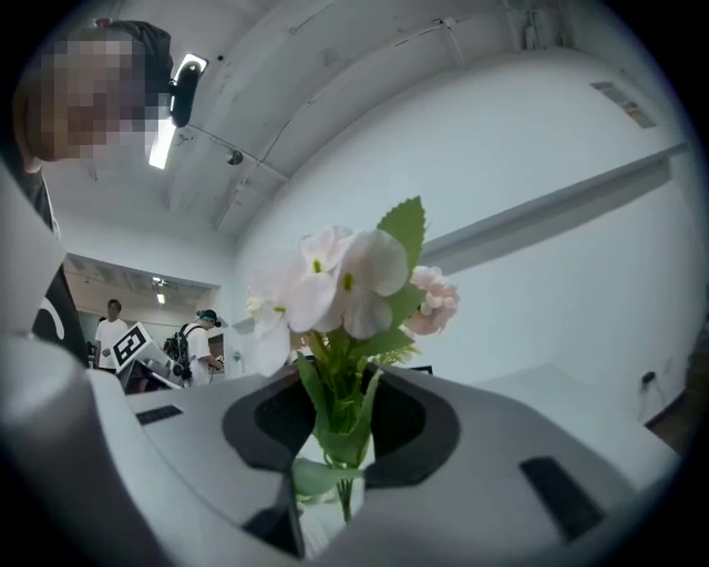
How far off is the point at (249, 156) from whoever took this picture? (in cm) Just the number. 140.6
How far away from the viewer does the point at (480, 241) sit? (in cm) Just the number. 72.7
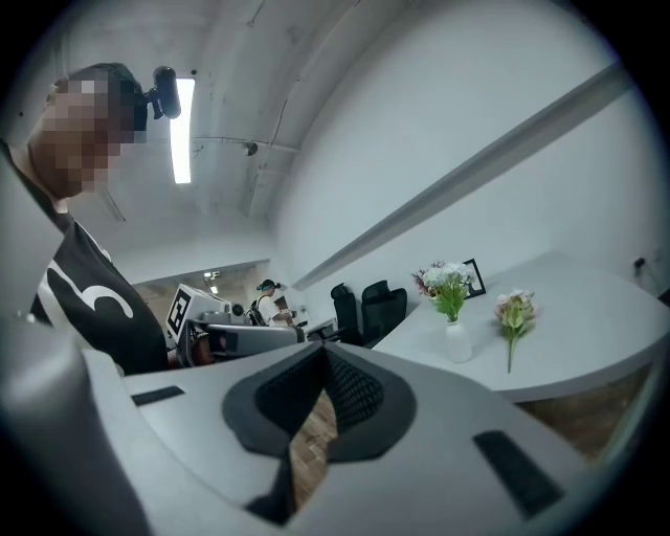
How far off is the point at (384, 153) from whoever took this picture? (in cm) Just the number. 106.3
How far away from the viewer does the point at (275, 146) sit? (in cm) Just the number. 167.2
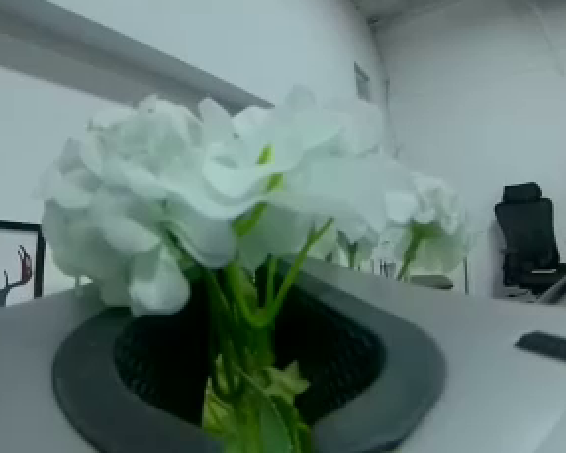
How far off is the point at (200, 30) from whoever took this picture? (in cm) Just the number. 86.6
How far away from the viewer does the point at (30, 200) sit? (in cm) Just the number. 62.5
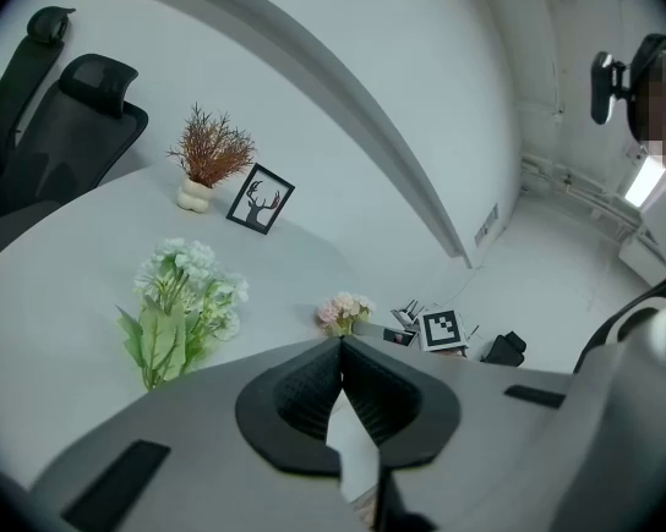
How far off is the point at (305, 196) from whoever took this picture? (in cm) Just the number. 91.9
How far away from the viewer does the point at (358, 136) sit? (in cm) Just the number. 83.9
